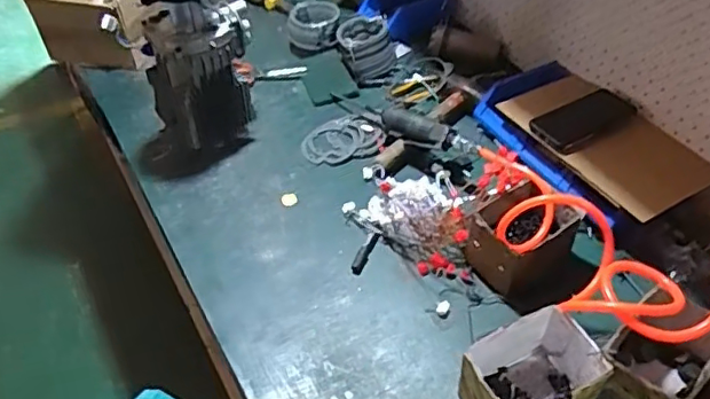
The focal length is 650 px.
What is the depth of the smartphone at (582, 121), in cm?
104.5
